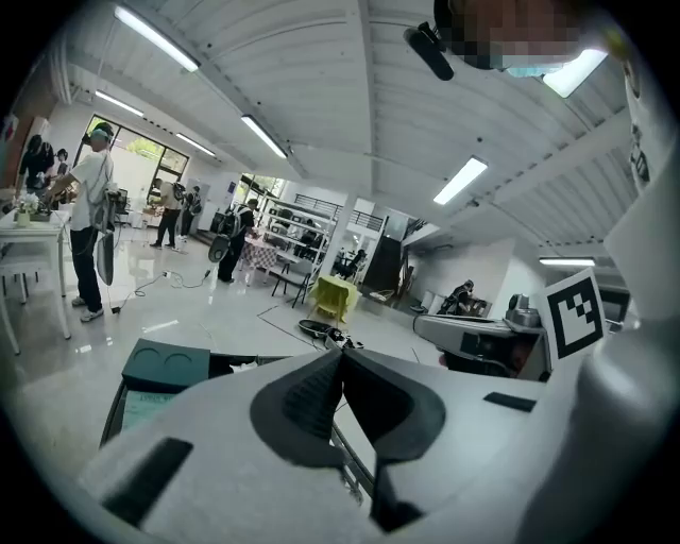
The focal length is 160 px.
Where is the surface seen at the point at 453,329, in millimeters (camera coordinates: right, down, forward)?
(114, 61, 137)

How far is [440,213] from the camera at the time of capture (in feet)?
10.976

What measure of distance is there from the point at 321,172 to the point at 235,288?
333.3cm

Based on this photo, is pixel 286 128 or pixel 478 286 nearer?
pixel 286 128

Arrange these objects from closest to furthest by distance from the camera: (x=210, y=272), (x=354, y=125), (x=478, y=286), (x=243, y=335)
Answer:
(x=243, y=335), (x=354, y=125), (x=210, y=272), (x=478, y=286)

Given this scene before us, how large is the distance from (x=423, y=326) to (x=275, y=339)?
1828 millimetres

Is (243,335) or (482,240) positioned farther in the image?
(482,240)

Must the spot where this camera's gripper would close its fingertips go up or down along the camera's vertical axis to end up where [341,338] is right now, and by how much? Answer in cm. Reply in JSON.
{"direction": "down", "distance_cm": 80.6}

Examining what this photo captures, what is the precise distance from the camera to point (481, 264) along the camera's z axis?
333.0 centimetres

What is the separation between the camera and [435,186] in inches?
97.68

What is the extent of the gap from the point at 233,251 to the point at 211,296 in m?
0.845

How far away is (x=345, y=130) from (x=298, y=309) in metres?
2.934

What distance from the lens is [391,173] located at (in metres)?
2.700

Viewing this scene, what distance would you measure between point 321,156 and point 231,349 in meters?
3.591

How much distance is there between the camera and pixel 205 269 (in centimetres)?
251.5

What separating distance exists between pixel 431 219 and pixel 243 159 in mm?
5364

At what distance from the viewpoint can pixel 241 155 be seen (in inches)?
139.90

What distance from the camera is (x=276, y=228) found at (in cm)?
376.8

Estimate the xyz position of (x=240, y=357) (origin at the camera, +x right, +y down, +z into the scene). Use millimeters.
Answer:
(-356, 314, 476)

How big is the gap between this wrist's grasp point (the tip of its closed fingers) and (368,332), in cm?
284.7

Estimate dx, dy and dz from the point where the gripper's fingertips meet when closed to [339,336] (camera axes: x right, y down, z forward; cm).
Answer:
(-2.2, 78.6, 181.7)

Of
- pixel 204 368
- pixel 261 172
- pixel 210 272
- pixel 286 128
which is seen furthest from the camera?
pixel 261 172

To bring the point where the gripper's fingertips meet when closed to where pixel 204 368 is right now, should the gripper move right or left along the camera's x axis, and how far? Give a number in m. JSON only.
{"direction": "left", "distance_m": 0.396}

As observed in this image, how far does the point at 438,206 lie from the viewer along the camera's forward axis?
3.097 m

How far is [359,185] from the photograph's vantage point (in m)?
3.692

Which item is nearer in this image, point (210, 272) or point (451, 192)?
point (451, 192)

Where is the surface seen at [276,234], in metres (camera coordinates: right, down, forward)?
(-1.522, -0.847, 3.629)
